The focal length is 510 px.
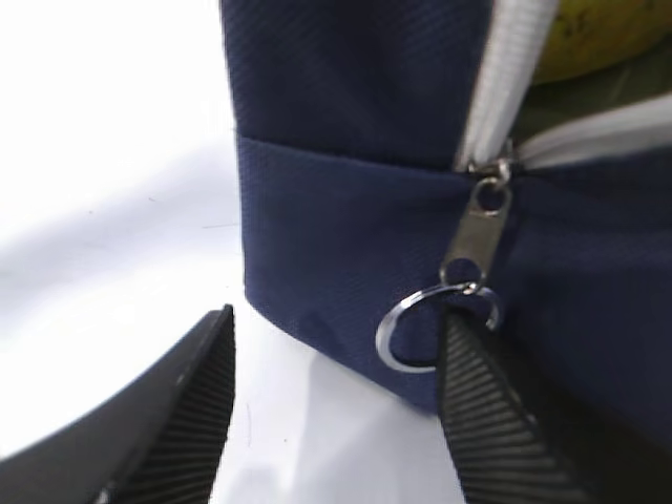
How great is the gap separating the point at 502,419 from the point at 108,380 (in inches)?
5.68

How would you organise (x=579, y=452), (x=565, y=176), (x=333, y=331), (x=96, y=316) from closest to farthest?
(x=579, y=452)
(x=565, y=176)
(x=333, y=331)
(x=96, y=316)

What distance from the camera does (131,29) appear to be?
371mm

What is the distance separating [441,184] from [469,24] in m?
0.034

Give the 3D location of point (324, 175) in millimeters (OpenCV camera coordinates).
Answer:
(-3, -12, 106)

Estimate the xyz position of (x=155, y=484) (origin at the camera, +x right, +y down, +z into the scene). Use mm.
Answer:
(-25, 34, 70)

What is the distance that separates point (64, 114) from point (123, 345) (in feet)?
0.580

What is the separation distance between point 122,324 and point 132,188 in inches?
3.11

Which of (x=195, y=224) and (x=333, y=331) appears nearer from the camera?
(x=333, y=331)

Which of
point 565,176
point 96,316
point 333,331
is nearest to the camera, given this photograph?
point 565,176

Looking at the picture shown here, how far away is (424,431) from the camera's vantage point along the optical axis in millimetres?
153

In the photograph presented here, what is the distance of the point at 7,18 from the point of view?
41.8cm

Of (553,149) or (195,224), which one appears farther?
(195,224)

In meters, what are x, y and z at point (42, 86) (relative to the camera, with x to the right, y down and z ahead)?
(-0.187, -0.092, 0.328)

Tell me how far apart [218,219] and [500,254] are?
0.466ft

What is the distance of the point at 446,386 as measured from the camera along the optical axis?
4.33 inches

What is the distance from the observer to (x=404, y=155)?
0.322ft

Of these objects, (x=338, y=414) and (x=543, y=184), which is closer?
(x=543, y=184)

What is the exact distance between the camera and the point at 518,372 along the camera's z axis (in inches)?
3.48

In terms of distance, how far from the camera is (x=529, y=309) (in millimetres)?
118

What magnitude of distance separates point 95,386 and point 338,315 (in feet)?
0.316

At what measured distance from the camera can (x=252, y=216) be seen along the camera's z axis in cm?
12.2

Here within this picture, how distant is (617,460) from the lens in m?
0.064
